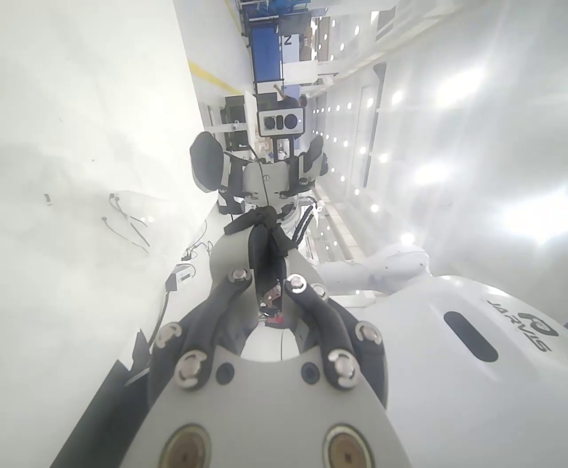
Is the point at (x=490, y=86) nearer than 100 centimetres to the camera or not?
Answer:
no
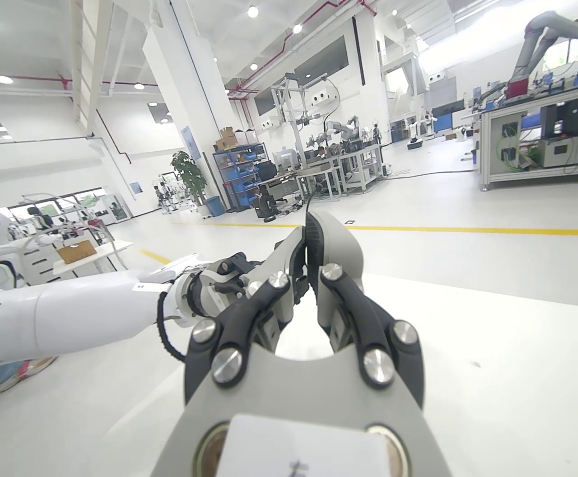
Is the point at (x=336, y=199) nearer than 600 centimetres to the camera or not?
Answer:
yes
